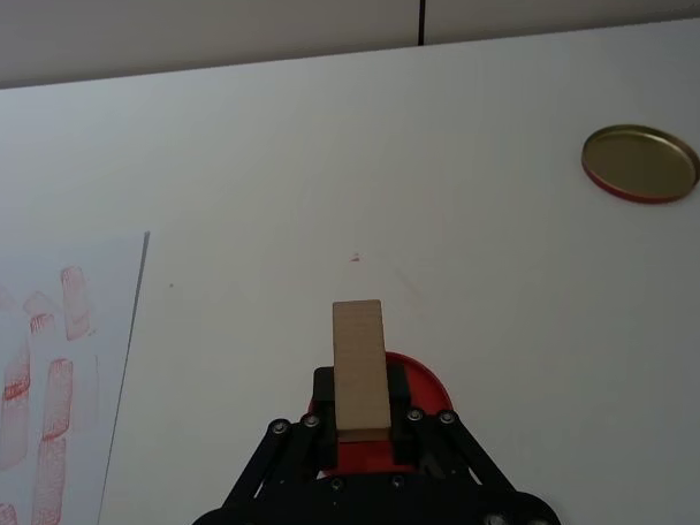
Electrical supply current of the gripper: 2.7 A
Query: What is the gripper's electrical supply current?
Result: The gripper's electrical supply current is 2.7 A.
Query: what is distance of the gold lid at pixel (641, 164) to the camera
Use a full sentence.
Result: Along the camera's viewing axis, the gold lid at pixel (641, 164) is 272 mm out.
Query: For this image, determine the depth of the stamp at pixel (358, 364). Use a full sentence.
Result: The photo places the stamp at pixel (358, 364) at a depth of 157 mm.
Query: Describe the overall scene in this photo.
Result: A black gripper holds a light-tan wooden block above a white tabletop, with a round red object beneath it. A sheet of paper with reddish rectangular prints lies on the left. A gold-coloured round lid with a red rim sits at the upper right.
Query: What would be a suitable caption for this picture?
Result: A robot gripper holds a wooden block on a white table near a sheet of printed paper.
